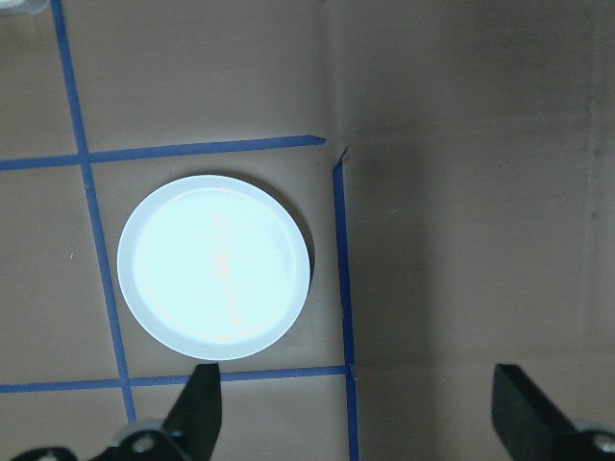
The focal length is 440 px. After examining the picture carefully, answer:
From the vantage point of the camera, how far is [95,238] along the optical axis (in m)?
0.436

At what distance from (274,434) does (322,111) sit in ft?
1.112

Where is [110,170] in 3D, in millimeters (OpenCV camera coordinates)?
(-190, -57, 421)

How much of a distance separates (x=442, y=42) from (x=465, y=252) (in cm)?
19.3

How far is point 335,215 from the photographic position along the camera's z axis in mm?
425

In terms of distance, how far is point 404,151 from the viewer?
1.347ft

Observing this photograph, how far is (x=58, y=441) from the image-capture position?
0.486 metres

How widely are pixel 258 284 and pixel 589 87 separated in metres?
0.352

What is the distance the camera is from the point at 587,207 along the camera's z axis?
41.7 cm

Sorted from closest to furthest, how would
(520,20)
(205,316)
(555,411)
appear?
(555,411) < (520,20) < (205,316)

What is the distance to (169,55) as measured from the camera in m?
0.397

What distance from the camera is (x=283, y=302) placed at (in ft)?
1.437

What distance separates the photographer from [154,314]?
44.3 centimetres

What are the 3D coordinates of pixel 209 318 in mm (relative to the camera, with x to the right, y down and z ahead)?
(-102, 88, 445)

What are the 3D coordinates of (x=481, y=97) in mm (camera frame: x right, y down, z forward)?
(153, -120, 399)

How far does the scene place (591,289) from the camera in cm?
43.4

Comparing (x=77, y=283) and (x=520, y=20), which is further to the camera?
(x=77, y=283)

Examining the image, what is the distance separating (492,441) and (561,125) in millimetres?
330

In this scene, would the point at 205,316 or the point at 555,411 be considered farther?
the point at 205,316

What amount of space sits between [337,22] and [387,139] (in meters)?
0.111

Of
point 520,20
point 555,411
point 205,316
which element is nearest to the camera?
point 555,411

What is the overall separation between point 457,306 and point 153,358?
0.316 metres
